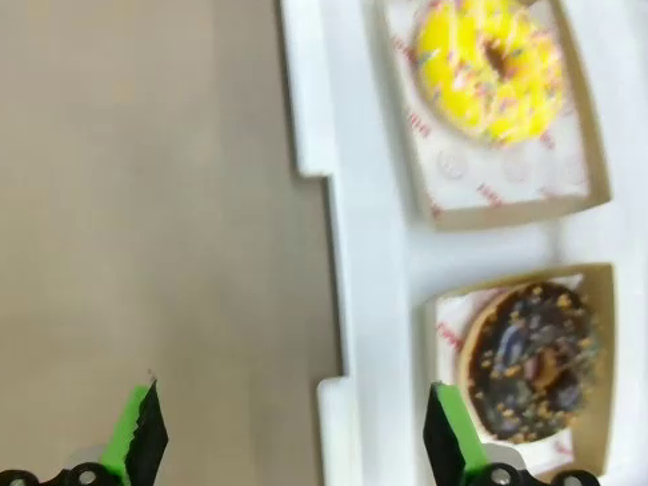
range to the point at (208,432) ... 23 centimeters
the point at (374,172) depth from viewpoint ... 24 centimeters
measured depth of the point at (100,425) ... 22 centimeters
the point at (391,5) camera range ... 24 centimeters
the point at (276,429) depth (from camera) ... 24 centimeters
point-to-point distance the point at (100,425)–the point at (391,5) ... 27 centimeters
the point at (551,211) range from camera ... 26 centimeters
